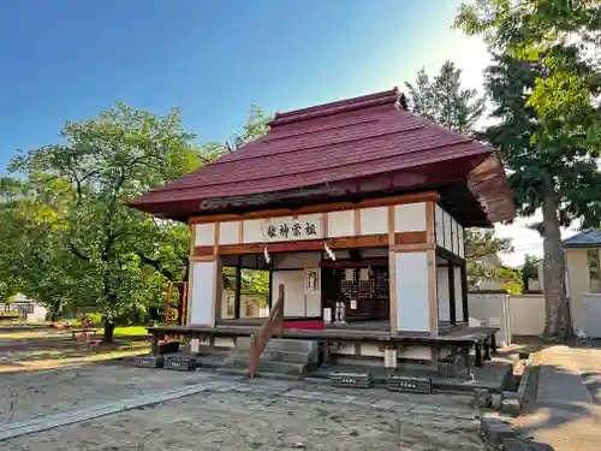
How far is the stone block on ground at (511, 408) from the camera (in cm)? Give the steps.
Endpoints: (500, 407), (520, 407)
Physical size ≈ 29.0 cm
Size in the image = 520 − 500 = 20 px
Focal length ≈ 430 px
Distance = focal length × physical size / size in the image = 430 × 29.0 / 20 = 623.5 cm
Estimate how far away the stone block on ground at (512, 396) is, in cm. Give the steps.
Endpoints: (500, 397), (522, 397)
Physical size ≈ 33.6 cm
Size in the image = 522 − 500 = 22 px
Distance = focal length × physical size / size in the image = 430 × 33.6 / 22 = 656.7 cm
